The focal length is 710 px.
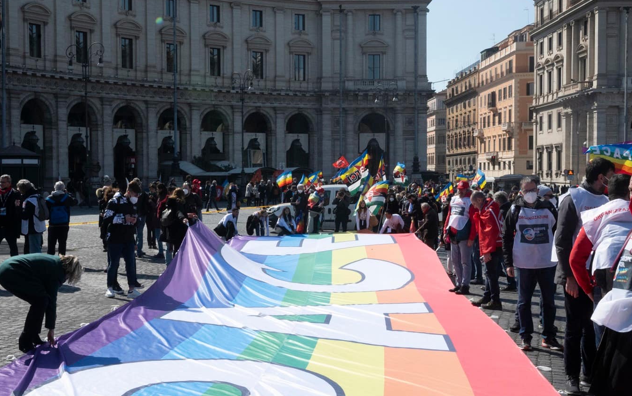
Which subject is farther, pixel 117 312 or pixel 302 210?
pixel 302 210

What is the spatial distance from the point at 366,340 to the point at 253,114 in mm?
50014

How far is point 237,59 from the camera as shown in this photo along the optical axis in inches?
2169

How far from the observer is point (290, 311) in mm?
9260

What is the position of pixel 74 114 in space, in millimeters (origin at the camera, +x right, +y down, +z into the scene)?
(-16466, -5657, 47231)

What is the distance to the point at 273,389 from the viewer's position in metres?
6.11

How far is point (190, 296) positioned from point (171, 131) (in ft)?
145

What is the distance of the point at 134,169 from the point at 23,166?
1867cm

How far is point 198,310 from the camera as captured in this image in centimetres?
913

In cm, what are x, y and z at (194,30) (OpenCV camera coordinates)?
(-913, -1256, 5254)

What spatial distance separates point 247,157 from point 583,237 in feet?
167

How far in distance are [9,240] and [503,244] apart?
9281 mm

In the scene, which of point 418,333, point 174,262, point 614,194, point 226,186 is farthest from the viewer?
point 226,186

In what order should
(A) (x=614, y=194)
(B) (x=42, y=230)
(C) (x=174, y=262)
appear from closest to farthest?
(A) (x=614, y=194), (C) (x=174, y=262), (B) (x=42, y=230)

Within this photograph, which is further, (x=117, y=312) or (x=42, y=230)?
(x=42, y=230)

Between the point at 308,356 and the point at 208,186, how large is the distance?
3356 cm

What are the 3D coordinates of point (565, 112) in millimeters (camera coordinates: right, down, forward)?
(21024, -7248, 60904)

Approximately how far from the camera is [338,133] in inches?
2300

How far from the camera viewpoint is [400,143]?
58910mm

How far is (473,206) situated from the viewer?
37.0 feet

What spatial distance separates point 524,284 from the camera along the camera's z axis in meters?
8.39

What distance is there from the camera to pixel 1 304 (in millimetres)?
10683

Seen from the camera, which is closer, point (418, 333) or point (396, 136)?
point (418, 333)
